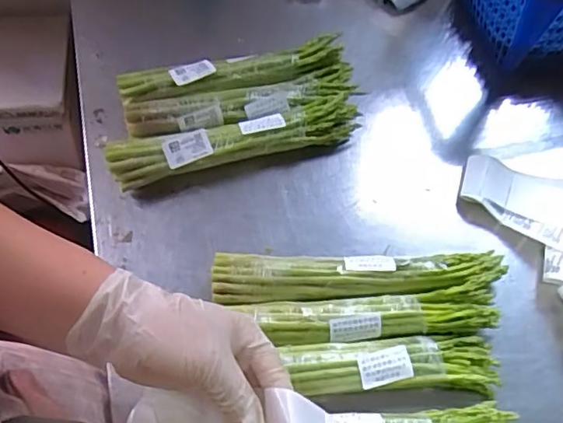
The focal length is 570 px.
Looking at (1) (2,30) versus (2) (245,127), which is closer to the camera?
(2) (245,127)

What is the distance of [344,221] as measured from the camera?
62.4 centimetres

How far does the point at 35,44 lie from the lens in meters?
1.024

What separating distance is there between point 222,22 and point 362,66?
244 millimetres

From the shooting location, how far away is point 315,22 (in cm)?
78.1

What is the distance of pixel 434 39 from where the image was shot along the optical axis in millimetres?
752

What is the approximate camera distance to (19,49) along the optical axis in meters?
1.030

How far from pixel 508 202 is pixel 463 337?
16.7cm

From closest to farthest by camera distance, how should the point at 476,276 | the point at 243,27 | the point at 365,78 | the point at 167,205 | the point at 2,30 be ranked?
the point at 476,276 < the point at 167,205 < the point at 365,78 < the point at 243,27 < the point at 2,30

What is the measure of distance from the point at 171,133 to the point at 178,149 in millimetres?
26

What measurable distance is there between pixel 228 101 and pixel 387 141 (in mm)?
192

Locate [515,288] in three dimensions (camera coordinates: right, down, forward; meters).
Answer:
(0.243, 0.079, 0.590)

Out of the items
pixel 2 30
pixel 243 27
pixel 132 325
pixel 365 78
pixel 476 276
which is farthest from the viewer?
pixel 2 30

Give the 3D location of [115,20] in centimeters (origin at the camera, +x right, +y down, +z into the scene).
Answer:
(-28.1, -32.3, 96.4)

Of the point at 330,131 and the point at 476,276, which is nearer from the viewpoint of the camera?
the point at 476,276

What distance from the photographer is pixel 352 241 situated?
0.613 metres

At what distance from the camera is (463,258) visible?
572 mm

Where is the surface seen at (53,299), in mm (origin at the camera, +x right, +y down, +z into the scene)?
(-139, 54, 348)

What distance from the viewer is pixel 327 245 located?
24.02 inches

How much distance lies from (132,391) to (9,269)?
22.0cm

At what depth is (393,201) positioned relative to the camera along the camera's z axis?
63.3cm

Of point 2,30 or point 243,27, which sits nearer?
point 243,27

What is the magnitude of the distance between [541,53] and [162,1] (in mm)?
552
